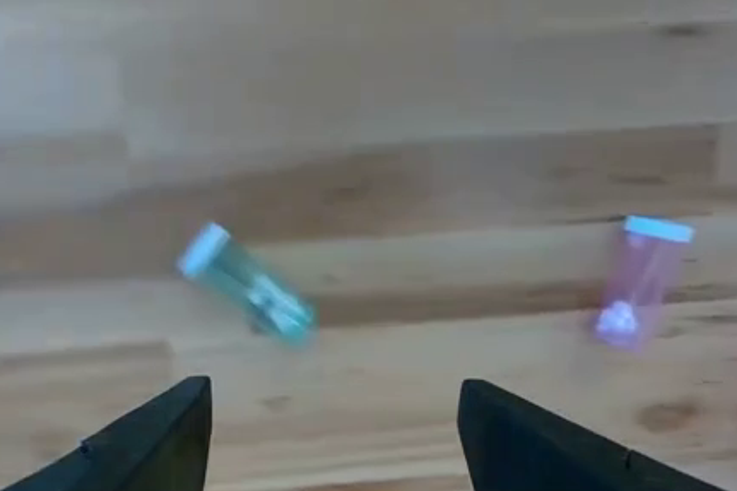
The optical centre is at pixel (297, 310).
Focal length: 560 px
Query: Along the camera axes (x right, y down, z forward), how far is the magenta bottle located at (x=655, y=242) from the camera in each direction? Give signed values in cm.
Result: (17.8, -3.3, 27.2)
